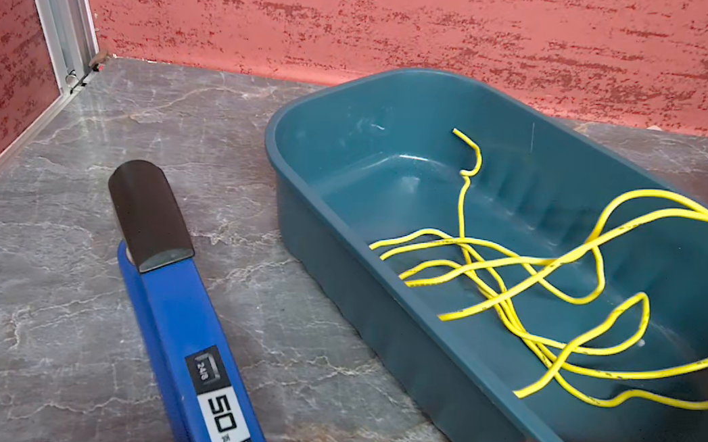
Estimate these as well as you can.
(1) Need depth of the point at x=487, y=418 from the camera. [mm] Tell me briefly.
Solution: In camera coordinates, the point at x=487, y=418 has a depth of 170mm.
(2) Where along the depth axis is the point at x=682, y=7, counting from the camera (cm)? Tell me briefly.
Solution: The point at x=682, y=7 is at a depth of 40.5cm.
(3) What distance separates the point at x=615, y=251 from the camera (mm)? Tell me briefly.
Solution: The distance from the camera to the point at x=615, y=251 is 276mm.
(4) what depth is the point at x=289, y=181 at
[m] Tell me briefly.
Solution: Relative to the camera, the point at x=289, y=181 sits at a depth of 0.211m.
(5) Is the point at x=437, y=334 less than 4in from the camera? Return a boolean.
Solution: false
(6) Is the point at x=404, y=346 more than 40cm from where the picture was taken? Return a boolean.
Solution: false
